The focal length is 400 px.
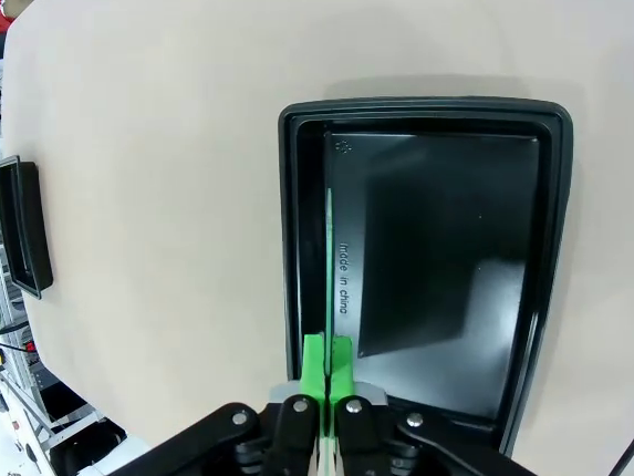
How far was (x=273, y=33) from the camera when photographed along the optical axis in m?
0.223

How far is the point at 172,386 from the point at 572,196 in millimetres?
369

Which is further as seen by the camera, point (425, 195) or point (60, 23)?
point (60, 23)

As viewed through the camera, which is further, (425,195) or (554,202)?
(425,195)

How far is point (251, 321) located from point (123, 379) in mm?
242

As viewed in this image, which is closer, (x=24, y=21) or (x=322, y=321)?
(x=322, y=321)

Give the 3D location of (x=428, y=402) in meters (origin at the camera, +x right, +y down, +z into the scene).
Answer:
(0.068, 0.100, 0.222)

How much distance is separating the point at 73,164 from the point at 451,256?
15.04 inches

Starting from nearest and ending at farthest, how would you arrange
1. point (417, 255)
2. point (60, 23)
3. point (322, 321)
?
point (417, 255) < point (322, 321) < point (60, 23)

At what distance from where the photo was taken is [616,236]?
15.6 centimetres

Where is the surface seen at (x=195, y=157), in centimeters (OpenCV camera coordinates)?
(-8.8, -5.8, 27.5)

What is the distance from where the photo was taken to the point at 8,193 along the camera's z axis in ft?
1.520

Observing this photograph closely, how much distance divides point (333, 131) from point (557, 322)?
0.522ft

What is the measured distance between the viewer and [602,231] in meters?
0.159

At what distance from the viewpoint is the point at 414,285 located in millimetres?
212

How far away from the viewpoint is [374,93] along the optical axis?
0.203m

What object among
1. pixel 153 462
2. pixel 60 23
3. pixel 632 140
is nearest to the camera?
pixel 153 462

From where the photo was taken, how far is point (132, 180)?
31.7 centimetres

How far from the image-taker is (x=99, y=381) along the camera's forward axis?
1.462ft

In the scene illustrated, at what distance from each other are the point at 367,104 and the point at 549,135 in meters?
0.082

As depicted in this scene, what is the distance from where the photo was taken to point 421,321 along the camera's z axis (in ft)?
0.704

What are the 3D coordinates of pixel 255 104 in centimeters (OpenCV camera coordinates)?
(-3.9, -8.5, 24.1)
